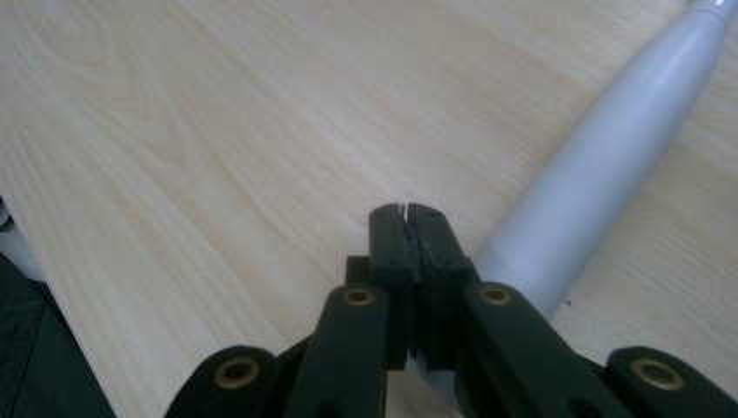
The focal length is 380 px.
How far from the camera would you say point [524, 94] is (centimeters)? about 14.4 cm
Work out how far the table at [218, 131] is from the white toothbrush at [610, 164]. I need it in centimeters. about 14.4 cm
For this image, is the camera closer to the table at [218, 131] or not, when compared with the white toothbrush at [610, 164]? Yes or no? no
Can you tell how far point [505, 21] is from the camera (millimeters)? about 157 mm
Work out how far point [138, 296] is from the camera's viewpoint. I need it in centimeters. about 13.2 cm
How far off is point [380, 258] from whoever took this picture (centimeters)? about 8.0 cm
